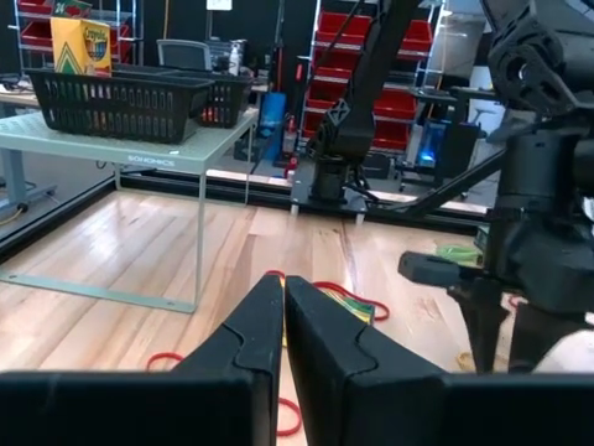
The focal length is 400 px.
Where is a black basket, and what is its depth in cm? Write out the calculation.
Position in the image: (128, 105)
Edges: (113, 137), (119, 73)
Size in pixels = sqrt((119 - 113)^2 + (137 - 73)^2) = 64 px
Physical size ≈ 5.6 cm
Distance from the camera = focal length * physical size / size in pixels = 400 * 5.6 / 64 = 35.0 cm
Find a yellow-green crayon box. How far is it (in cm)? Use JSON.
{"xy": [81, 36], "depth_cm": 35.0}
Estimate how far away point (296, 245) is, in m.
0.551
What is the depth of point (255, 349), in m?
0.066
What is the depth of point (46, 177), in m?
2.873
